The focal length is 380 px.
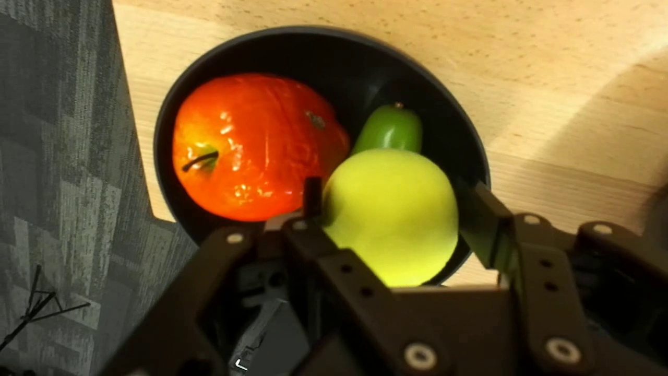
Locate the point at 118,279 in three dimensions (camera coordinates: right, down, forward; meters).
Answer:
(-1.073, 0.442, 1.892)

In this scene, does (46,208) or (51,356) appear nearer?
(46,208)

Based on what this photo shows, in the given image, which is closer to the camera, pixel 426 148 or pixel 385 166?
pixel 385 166

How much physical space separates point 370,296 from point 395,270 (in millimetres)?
70

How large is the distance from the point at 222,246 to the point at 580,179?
0.218 metres

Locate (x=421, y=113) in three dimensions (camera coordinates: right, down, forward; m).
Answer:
(0.046, -0.041, 0.204)

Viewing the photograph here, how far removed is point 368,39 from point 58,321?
9.017ft

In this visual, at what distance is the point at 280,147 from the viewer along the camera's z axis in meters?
0.168

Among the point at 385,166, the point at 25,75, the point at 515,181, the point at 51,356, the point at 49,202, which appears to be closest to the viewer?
the point at 385,166

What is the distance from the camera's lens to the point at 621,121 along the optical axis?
0.208 m

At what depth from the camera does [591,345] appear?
0.069 m

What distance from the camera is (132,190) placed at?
1537 mm

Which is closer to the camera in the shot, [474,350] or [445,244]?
[474,350]

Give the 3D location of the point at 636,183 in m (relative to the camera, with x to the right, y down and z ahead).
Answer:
(0.177, -0.004, 0.226)

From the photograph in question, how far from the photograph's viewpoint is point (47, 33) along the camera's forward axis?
1218 mm

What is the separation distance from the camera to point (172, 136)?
7.58 inches

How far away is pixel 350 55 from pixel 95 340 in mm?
2690

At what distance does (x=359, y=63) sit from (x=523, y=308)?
0.157 meters

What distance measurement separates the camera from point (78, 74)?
128.2cm

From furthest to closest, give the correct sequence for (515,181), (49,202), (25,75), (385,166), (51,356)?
1. (51,356)
2. (49,202)
3. (25,75)
4. (515,181)
5. (385,166)

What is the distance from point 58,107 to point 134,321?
4.062 feet

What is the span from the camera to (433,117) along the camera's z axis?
7.76 inches

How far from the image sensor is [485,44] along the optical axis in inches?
7.80
